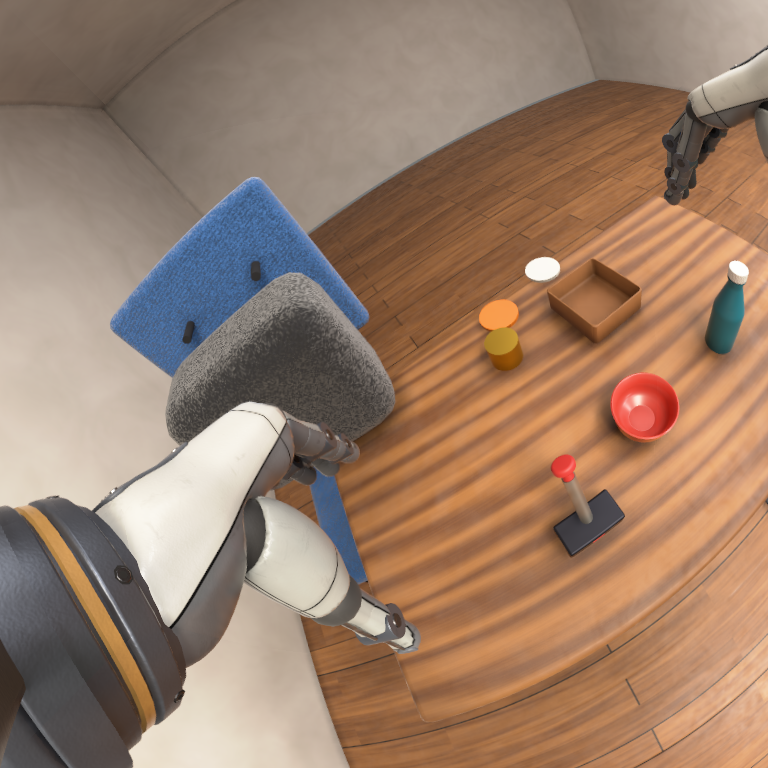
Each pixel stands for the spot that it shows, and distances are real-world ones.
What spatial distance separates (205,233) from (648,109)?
181.30 inches

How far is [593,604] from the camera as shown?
0.337 metres

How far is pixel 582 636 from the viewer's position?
12.56 inches

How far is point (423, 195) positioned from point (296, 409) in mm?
3127

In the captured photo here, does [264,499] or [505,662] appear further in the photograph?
[505,662]

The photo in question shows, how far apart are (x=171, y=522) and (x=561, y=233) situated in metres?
2.313

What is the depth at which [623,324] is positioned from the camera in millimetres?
533

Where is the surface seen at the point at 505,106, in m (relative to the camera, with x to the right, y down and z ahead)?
(1.664, -3.800, 3.489)

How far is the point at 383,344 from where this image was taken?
2050 mm

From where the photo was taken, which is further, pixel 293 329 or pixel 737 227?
pixel 737 227

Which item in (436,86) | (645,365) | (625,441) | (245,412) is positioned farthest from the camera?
(436,86)

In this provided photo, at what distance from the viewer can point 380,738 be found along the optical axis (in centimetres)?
83.1

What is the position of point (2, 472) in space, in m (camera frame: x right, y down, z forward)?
(-1.072, 0.249, 0.523)

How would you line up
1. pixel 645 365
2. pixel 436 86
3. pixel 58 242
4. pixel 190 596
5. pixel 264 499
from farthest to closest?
pixel 436 86
pixel 58 242
pixel 645 365
pixel 264 499
pixel 190 596

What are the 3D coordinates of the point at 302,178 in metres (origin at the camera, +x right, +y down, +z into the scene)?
(-0.959, -2.419, 3.524)

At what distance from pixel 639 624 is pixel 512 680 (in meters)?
0.832

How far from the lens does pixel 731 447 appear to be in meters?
0.325

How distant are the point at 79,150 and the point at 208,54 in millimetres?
1906

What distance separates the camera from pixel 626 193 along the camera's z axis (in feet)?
5.650

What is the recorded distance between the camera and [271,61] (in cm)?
246.2

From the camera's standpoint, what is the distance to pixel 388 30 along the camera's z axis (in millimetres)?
2517

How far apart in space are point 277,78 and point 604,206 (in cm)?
350.0

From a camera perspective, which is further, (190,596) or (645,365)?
(645,365)
